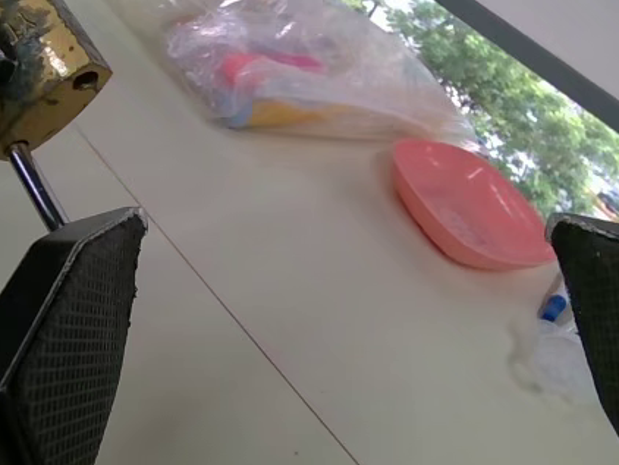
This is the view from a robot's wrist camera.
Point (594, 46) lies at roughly 611 millimetres from the camera.
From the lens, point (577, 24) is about 607 millimetres away.
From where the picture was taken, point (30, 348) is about 58 millimetres away.
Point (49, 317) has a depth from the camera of 62 millimetres.
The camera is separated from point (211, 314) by 315 millimetres.
